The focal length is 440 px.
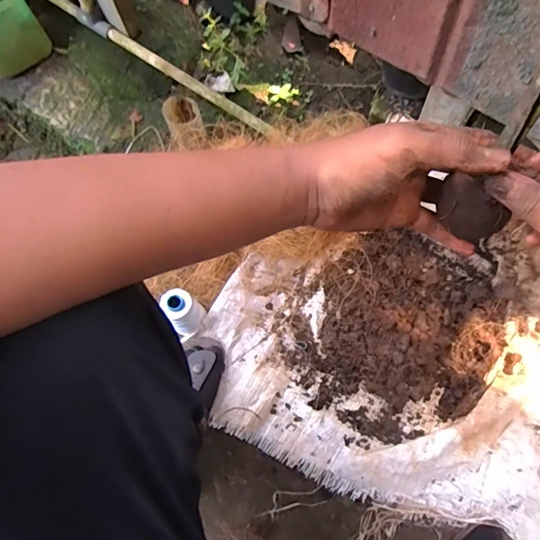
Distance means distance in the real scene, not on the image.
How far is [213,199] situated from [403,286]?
574 mm

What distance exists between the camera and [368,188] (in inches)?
10.74

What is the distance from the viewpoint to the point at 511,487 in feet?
2.11

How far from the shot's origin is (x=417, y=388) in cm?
70.6

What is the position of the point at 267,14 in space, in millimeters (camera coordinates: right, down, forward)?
(0, -581, 1032)

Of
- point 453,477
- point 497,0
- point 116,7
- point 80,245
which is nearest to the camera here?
point 80,245

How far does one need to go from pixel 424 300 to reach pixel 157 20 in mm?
782

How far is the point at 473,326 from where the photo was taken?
29.05 inches

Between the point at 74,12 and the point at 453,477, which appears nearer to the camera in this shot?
the point at 453,477

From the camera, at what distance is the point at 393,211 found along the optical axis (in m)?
0.33

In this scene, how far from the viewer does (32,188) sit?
0.25 metres

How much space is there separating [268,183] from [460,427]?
22.94 inches

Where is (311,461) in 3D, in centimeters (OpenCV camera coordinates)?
(6.9, 30.5, 68.2)

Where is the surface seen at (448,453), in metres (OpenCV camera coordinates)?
(0.284, 0.292, 0.661)

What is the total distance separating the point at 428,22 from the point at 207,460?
71.1 cm

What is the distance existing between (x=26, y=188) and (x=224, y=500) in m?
0.59

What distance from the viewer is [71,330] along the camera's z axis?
0.30 meters

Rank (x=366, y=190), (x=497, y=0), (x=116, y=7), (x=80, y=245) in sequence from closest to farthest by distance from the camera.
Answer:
(x=80, y=245) → (x=366, y=190) → (x=497, y=0) → (x=116, y=7)

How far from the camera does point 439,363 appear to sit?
721mm

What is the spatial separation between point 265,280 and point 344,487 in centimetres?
36.8

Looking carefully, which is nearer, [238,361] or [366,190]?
[366,190]

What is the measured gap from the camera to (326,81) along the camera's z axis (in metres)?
0.97

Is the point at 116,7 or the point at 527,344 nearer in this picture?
the point at 527,344
